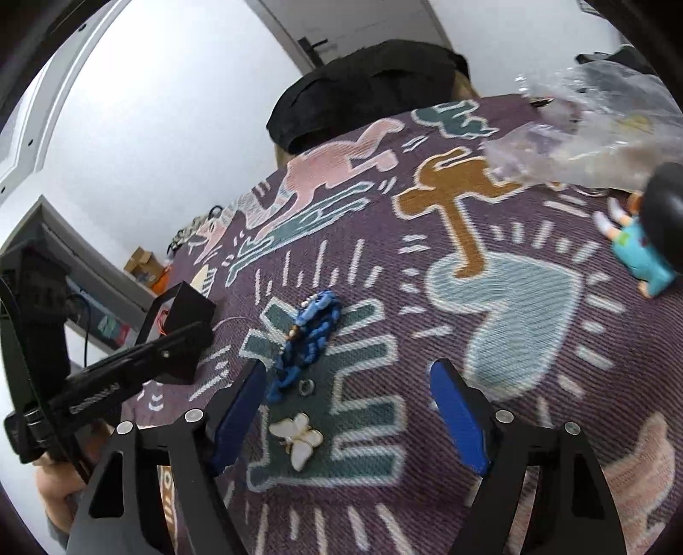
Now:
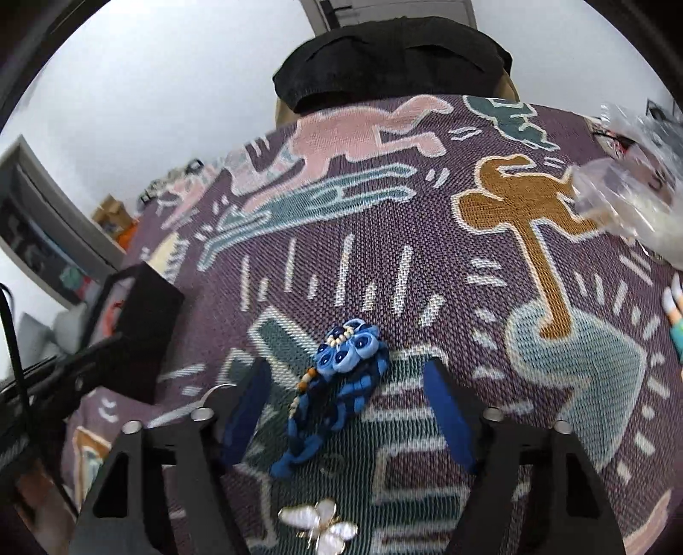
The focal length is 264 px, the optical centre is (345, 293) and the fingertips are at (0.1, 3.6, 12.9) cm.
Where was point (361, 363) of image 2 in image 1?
[320, 313]
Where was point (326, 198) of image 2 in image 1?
[310, 219]
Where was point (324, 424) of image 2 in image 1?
[300, 358]
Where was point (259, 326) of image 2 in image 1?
[266, 311]
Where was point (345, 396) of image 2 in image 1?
[313, 337]
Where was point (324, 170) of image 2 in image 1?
[310, 199]
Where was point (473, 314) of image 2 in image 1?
[401, 272]
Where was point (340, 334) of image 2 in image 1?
[309, 299]
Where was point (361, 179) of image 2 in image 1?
[334, 200]
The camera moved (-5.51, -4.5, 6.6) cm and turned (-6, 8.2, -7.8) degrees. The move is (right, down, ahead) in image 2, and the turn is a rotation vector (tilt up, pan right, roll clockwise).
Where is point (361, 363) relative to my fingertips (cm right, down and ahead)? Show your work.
Same point in image 1: (320, 313)
Lens distortion: small
Corrected for the turn = (320, 313) rotated by (6, -8.2, 7.8) degrees = (281, 279)
Shift in y = 279 - 363 = -84 px
Pixels from centre = 279 - 293 = -14 px
Depth = (focal length * move down - pixels from centre * move ahead) / shift = (264 * (-4.5) - (-14) * 6.6) / (-84) = (-1188 - (-92.4)) / (-84) = -1095.6 / (-84) = 13.0 cm
Right of the camera = (x - centre x) * depth / focal length = (361 - 345) * 13.0 / 264 = 0.8 cm
Down from the camera = (y - centre y) * depth / focal length = (363 - 293) * 13.0 / 264 = 3.4 cm
From the fingertips = (right, down, depth) - fingertips = (0.8, 3.4, 13.0) - (0.1, 3.6, 12.9) = (0.7, -0.2, 0.1) cm
If I closed now, would that point be between the fingertips? yes
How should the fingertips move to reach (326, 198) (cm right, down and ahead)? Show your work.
Same point in image 1: (310, 219)
Lens distortion: small
Corrected for the turn = (310, 219) rotated by (6, -8.2, 7.8) degrees = (282, 179)
Shift in x = 282 - 326 = -44 px
Pixels from centre = 282 - 345 = -63 px
Depth = (focal length * move right - pixels from centre * move ahead) / shift = (264 * (-5.51) - (-63) * 6.6) / (-44) = (-1454.64 - (-415.8)) / (-44) = -1038.84 / (-44) = 23.6 cm
Right of the camera ≈ -1.8 cm
Down from the camera ≈ -9.0 cm
From the fingertips = (right, down, depth) - fingertips = (-1.8, -9.0, 23.6) - (0.1, 3.6, 12.9) = (-1.9, -12.6, 10.7) cm
If I closed now, would that point be between the fingertips? no
